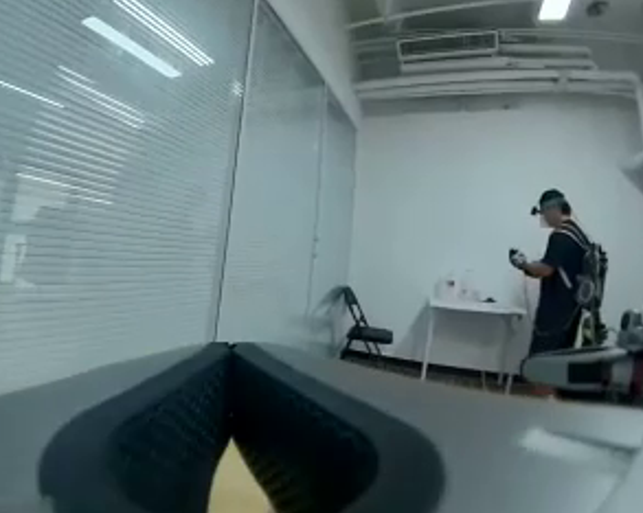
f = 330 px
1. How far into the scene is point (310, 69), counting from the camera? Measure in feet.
Approximately 6.9 ft.
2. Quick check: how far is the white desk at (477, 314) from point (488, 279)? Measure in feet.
Approximately 1.1 ft.
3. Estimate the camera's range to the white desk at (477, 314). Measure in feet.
Approximately 10.5 ft.
